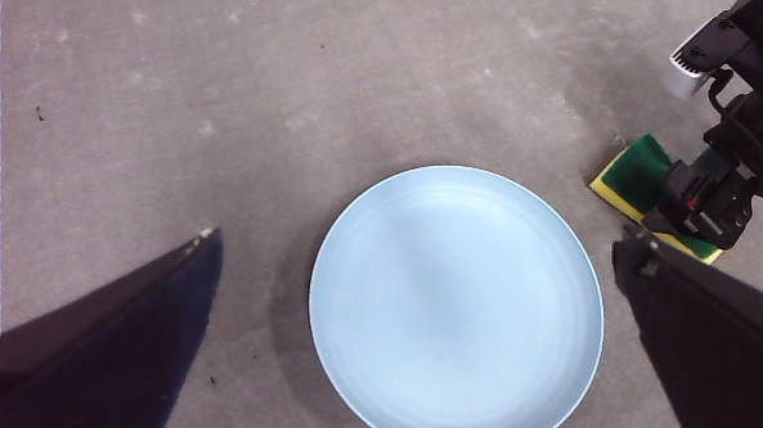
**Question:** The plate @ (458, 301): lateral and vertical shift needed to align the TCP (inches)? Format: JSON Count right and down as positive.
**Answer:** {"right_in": 1.0, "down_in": 7.6}

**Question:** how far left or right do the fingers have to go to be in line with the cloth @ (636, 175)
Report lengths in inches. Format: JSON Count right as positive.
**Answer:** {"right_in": 6.7}

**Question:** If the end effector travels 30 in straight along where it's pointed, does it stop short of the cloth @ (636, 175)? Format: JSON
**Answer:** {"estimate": false}

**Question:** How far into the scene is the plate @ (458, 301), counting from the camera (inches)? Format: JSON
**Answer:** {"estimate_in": 16.6}

